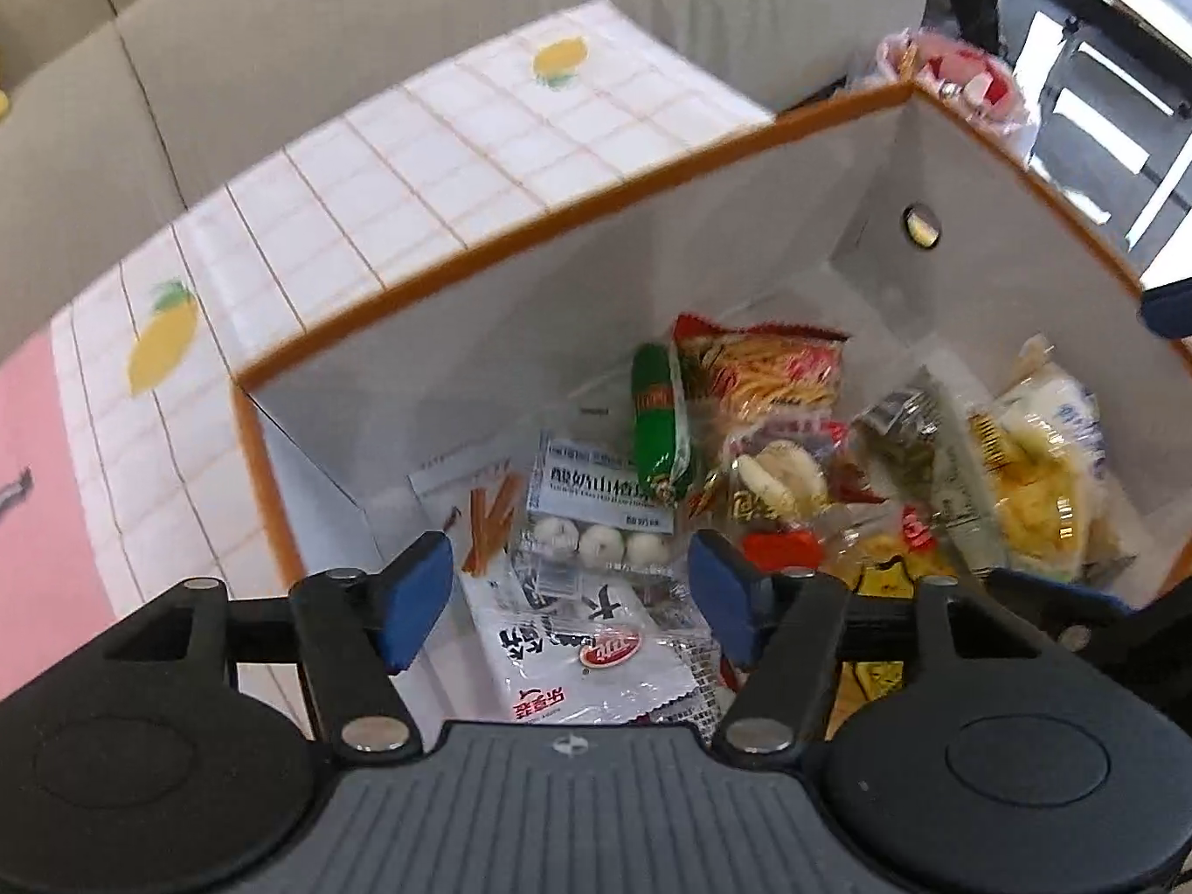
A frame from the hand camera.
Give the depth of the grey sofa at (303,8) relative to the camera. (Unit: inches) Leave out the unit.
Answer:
20.2
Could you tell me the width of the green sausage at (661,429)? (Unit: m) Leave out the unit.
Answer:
0.021
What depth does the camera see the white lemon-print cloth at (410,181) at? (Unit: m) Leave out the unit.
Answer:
0.379
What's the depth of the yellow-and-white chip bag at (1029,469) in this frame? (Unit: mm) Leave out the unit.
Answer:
173
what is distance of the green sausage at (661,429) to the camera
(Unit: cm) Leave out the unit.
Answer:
23.8
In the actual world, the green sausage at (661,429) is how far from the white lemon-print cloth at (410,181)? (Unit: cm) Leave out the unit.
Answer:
24.1
